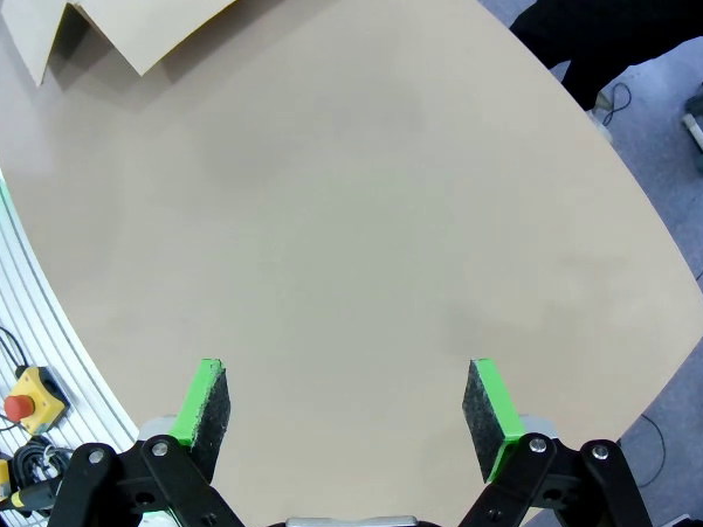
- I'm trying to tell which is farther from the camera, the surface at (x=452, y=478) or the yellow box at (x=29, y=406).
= yellow box at (x=29, y=406)
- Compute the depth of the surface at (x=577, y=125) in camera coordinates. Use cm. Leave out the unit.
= 41.2
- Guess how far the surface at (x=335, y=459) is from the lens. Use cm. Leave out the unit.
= 38.3
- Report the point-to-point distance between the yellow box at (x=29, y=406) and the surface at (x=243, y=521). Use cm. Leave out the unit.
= 36.9
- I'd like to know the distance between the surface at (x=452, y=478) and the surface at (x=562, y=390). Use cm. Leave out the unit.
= 14.4
